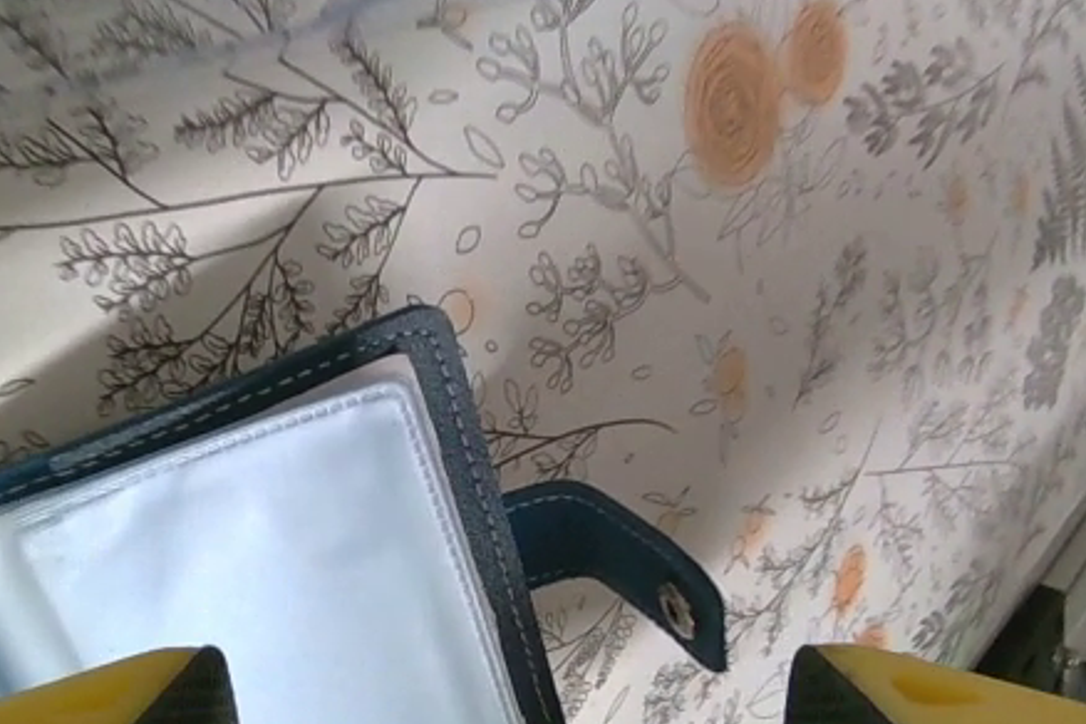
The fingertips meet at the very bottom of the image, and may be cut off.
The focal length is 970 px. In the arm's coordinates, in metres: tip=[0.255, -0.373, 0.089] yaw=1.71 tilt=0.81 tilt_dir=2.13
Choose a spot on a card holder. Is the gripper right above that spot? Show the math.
Card holder: pixel (306, 507)
Going straight down, the gripper lands at: (243, 551)
Error right in the image ≈ 0.009 m
Error up in the image ≈ 0.006 m
Image right, in the arm's axes = (cos(yaw), sin(yaw)) = (cos(1.71), sin(1.71)) = (-0.139, 0.990)
Image up, in the arm's axes = (-sin(yaw), cos(yaw)) = (-0.990, -0.139)
Move = error right × image right + error up × image up = 0.009 × (-0.139, 0.990) + 0.006 × (-0.990, -0.139) = (-0.007, 0.008) m
Target = tip + move = (0.255, -0.373) + (-0.007, 0.008) = (0.248, -0.365) m
Distance to move = √((-0.007)² + 0.008²) = 0.011 m
Lined up (within 0.02 m)? 0.011 < 0.02, so yes
